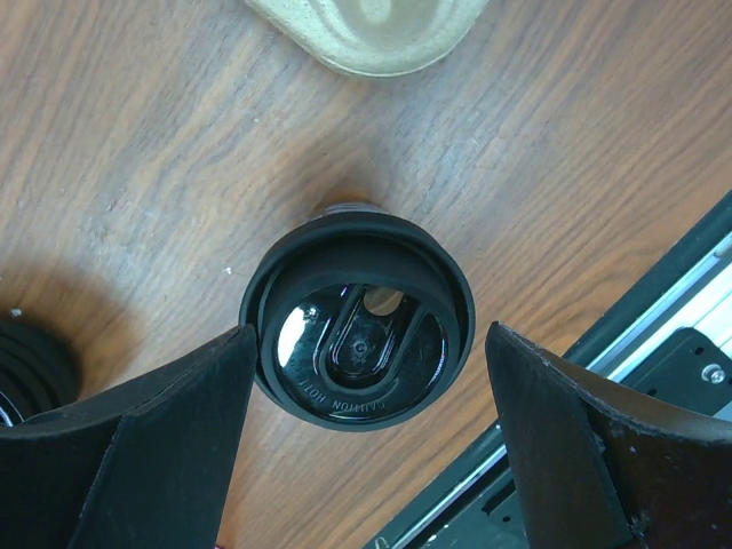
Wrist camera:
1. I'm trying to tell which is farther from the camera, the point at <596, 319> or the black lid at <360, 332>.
Of the point at <596, 319> and the black lid at <360, 332>, the one sitting further away is the point at <596, 319>.
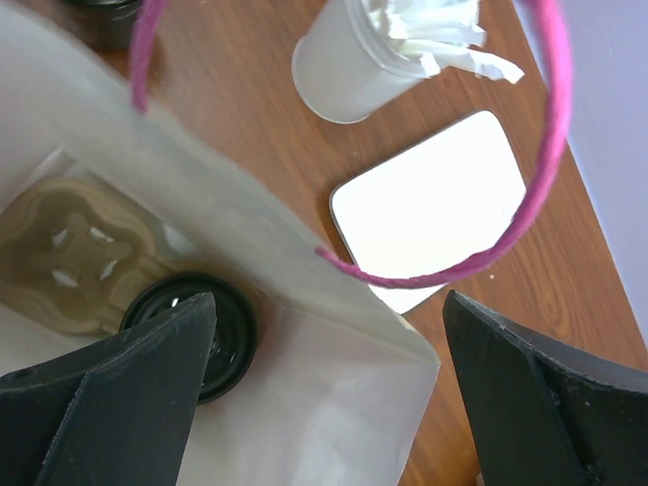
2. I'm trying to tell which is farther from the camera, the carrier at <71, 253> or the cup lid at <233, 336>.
Of the carrier at <71, 253> and the cup lid at <233, 336>, the one sitting further away is the carrier.
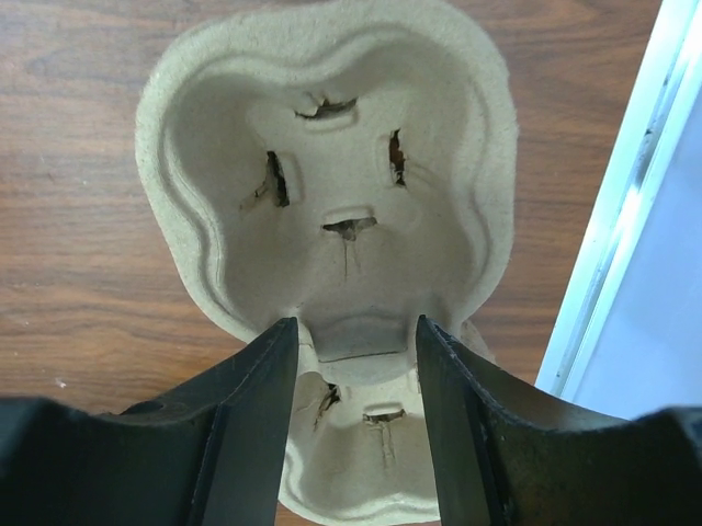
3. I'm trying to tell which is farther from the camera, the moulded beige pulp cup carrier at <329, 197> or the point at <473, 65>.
Of the moulded beige pulp cup carrier at <329, 197> and the point at <473, 65>, the one sitting further away is the moulded beige pulp cup carrier at <329, 197>.
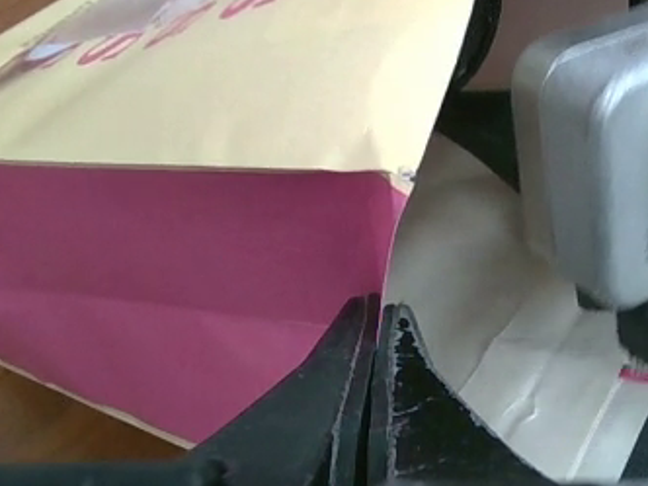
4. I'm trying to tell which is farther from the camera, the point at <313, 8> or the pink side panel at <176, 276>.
Of the point at <313, 8> and the pink side panel at <176, 276>, the one sitting further away is the pink side panel at <176, 276>.
